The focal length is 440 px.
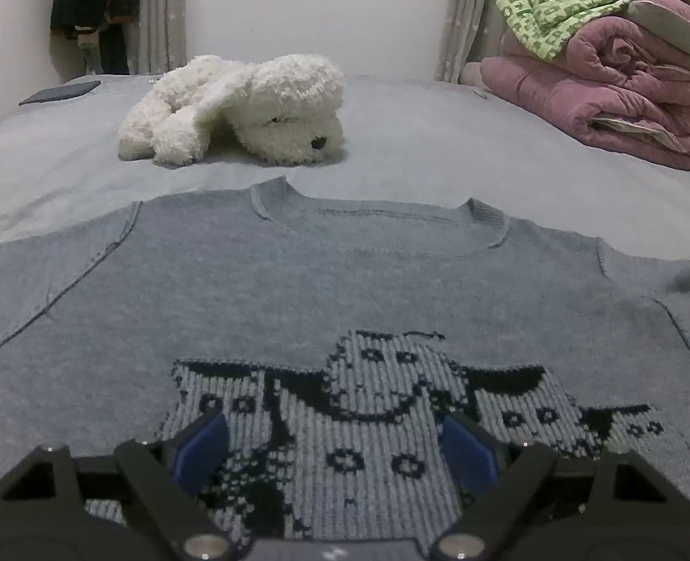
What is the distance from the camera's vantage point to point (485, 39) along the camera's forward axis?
1.925 m

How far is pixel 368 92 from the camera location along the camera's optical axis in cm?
90.1

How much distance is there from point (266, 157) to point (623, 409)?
385 millimetres

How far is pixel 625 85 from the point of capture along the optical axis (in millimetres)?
705

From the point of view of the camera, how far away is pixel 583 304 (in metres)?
0.243

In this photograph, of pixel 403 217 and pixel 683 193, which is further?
pixel 683 193

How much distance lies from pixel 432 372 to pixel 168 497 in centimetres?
13.7

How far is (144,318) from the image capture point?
200mm

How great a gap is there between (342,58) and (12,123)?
1779 mm

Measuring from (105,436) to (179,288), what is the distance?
10.1cm

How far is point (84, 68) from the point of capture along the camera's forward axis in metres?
1.942

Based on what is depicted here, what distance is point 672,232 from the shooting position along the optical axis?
39.2cm

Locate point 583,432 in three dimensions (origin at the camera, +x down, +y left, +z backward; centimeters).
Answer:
(6.2, -10.2, -15.7)

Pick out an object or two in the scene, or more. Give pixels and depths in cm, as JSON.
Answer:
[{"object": "white plush dog", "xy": [246, 110], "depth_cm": 41.1}, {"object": "pale grey bed sheet", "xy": [426, 151], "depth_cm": 51.4}, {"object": "grey knitted short-sleeved sweater", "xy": [280, 279], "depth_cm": 23.8}]

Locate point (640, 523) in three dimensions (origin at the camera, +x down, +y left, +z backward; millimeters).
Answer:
(41, -52, -54)

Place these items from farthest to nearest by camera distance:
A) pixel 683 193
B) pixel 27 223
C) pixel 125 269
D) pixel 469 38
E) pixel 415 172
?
pixel 469 38 > pixel 683 193 > pixel 415 172 > pixel 27 223 > pixel 125 269

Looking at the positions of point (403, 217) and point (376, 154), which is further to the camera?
point (376, 154)

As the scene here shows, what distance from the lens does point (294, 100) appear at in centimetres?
40.3
